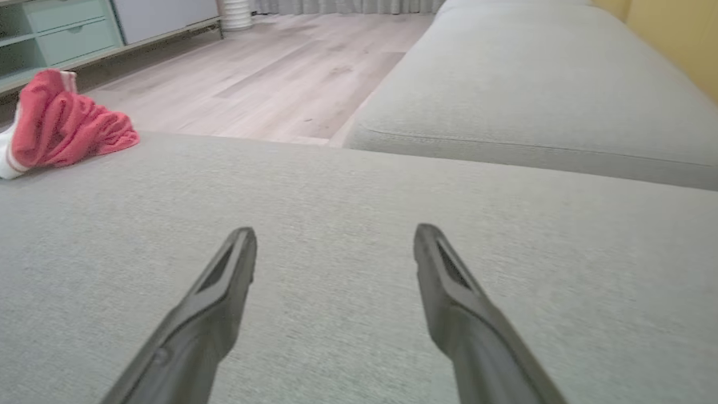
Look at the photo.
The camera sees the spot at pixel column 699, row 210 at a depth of 338 mm.
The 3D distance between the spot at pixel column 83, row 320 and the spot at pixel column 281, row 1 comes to 4166 mm.
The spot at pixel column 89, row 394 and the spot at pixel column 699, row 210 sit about 462 mm from each other.
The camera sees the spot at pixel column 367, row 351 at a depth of 217 mm.
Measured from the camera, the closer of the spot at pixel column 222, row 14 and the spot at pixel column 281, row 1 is the spot at pixel column 222, row 14.
